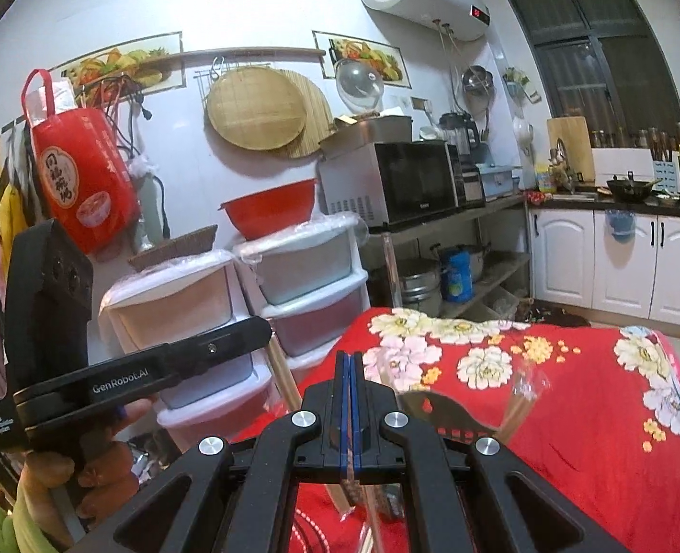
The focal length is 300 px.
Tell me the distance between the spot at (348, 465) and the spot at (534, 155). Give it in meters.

2.356 m

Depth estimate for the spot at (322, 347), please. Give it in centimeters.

Its depth is about 81.5 cm.

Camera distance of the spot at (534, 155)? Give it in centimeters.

168.7 cm from the camera.

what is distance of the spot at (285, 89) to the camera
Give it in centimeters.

It's 95.3 cm away.

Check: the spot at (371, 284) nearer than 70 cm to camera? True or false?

False

